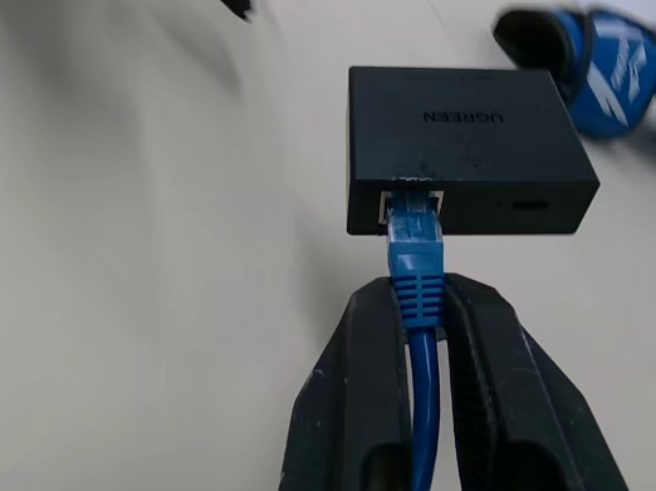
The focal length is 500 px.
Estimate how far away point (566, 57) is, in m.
0.318
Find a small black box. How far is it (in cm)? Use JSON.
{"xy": [484, 137], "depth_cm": 11.1}
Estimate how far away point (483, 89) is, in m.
0.122
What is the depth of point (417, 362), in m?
0.091
